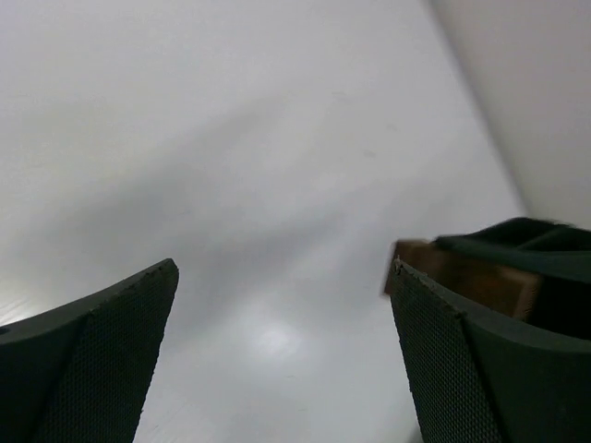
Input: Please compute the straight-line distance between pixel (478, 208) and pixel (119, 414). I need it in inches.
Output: 25.5 in.
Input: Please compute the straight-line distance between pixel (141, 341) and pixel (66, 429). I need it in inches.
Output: 1.5 in.
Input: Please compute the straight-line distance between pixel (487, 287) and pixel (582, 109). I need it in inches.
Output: 22.9 in.
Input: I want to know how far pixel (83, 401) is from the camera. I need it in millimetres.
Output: 86 mm.
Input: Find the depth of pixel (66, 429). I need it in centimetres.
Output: 8.1 cm.
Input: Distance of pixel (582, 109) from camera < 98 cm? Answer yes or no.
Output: Yes.
